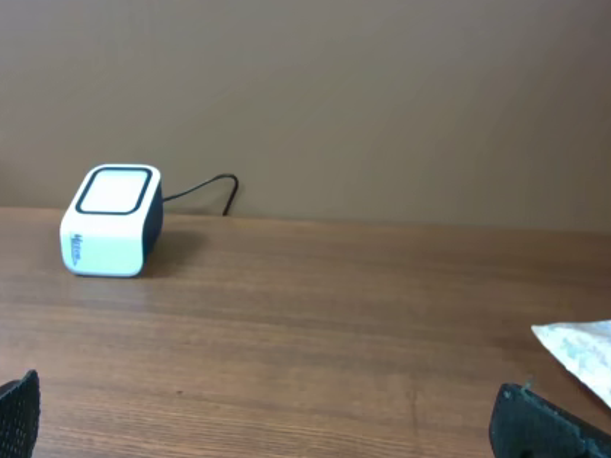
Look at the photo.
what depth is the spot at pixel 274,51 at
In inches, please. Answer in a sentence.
The spot at pixel 274,51 appears at a camera distance of 22.0 inches.
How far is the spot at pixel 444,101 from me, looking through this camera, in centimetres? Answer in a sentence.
The camera is separated from the spot at pixel 444,101 by 57.8 centimetres.
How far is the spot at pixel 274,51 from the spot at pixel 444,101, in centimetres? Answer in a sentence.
The 3D distance between the spot at pixel 274,51 and the spot at pixel 444,101 comes to 21.1 centimetres.
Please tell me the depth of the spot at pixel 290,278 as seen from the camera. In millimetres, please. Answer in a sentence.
Looking through the camera, the spot at pixel 290,278 is about 504 millimetres away.
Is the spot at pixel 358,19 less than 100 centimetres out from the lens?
yes
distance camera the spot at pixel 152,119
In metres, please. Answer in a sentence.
In camera coordinates, the spot at pixel 152,119 has a depth of 0.599 metres.
